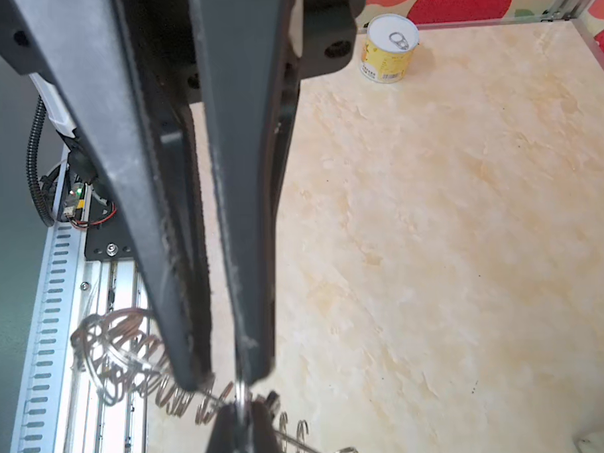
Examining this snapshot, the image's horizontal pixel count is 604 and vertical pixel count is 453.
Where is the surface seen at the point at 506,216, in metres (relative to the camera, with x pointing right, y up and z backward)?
(0.256, 0.017, -0.618)

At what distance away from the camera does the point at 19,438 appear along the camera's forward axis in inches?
17.32

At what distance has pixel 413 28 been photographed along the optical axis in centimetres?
66.7

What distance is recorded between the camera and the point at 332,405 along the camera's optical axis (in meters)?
0.496

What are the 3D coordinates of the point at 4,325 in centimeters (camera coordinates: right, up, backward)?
(-33.9, -10.6, -47.9)

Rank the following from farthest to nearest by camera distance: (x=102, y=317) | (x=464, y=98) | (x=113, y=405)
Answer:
(x=464, y=98) > (x=102, y=317) > (x=113, y=405)

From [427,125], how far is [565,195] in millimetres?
193

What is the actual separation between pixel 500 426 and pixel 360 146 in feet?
1.125

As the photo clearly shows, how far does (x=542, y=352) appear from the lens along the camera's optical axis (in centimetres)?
54.9

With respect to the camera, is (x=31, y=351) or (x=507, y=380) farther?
(x=507, y=380)

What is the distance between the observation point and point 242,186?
0.074 meters

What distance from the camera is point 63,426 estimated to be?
449 mm

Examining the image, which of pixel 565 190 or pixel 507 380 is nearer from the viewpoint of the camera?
pixel 507 380

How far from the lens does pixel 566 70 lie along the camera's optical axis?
0.746 meters

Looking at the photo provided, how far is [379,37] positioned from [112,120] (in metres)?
0.651

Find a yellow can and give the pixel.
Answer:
[390, 48]

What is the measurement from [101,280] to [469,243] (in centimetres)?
45.4

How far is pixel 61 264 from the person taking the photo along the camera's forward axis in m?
0.516
